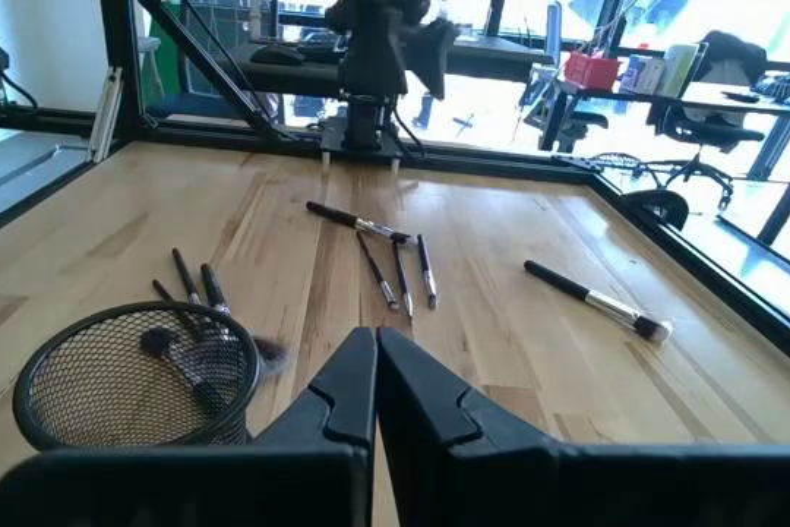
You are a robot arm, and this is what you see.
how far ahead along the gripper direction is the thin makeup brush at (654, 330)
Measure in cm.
25.3 centimeters
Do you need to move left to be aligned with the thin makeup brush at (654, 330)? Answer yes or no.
no
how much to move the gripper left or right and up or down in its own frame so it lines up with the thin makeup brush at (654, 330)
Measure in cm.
right: 25.9 centimeters, then down: 13.6 centimeters
